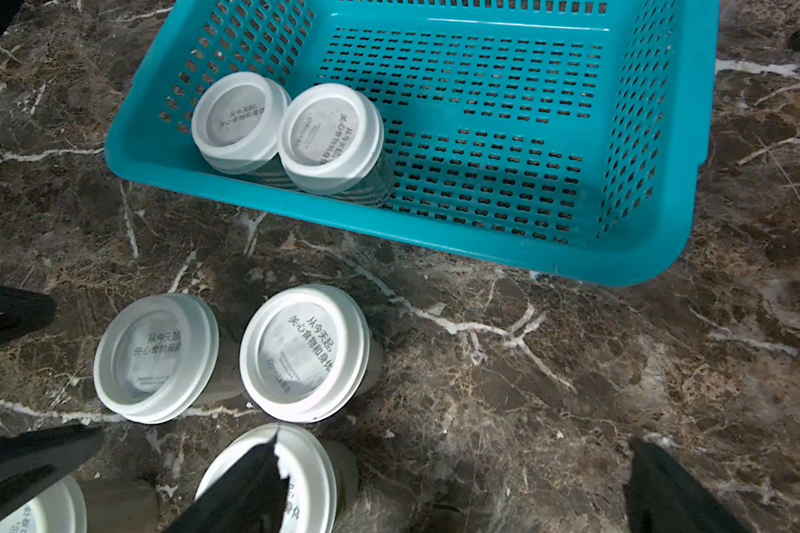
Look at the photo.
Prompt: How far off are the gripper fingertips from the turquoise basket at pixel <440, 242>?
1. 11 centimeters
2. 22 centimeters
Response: 1.

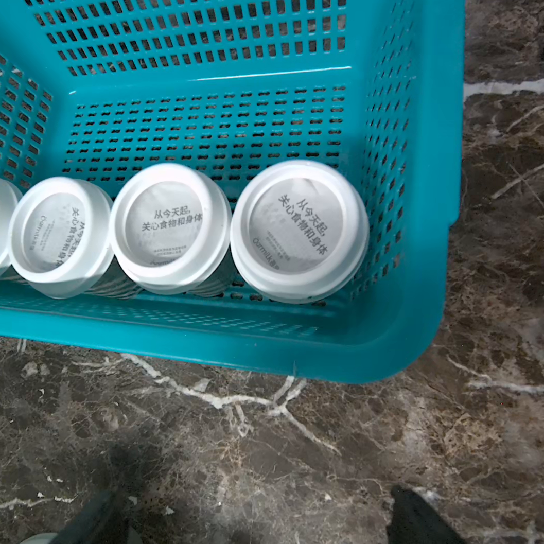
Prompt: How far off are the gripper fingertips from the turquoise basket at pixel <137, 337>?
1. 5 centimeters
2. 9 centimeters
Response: 2.

